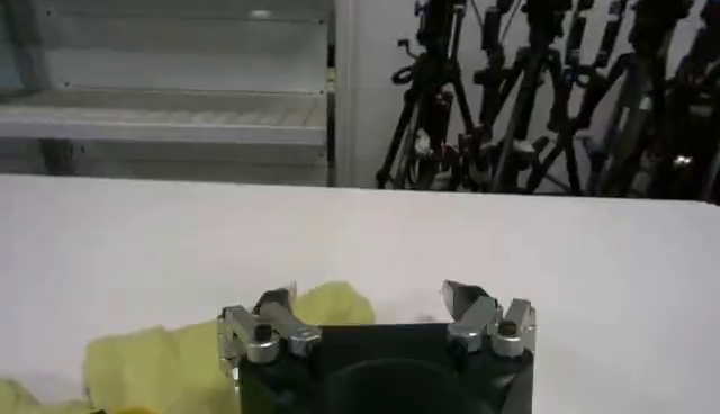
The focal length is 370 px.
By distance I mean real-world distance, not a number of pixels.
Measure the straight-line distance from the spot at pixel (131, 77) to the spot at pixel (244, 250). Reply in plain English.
Roughly 114 centimetres in a straight line.
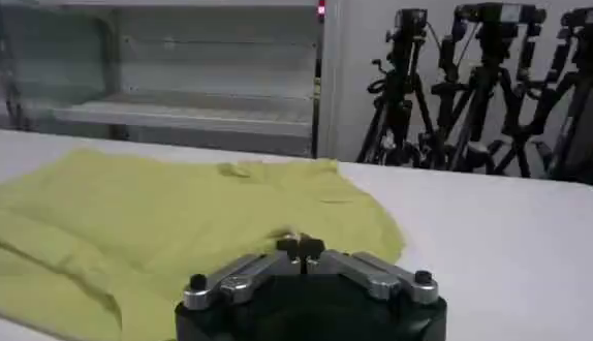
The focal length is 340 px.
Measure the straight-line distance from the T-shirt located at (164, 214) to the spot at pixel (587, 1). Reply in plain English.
Roughly 167 centimetres in a straight line.
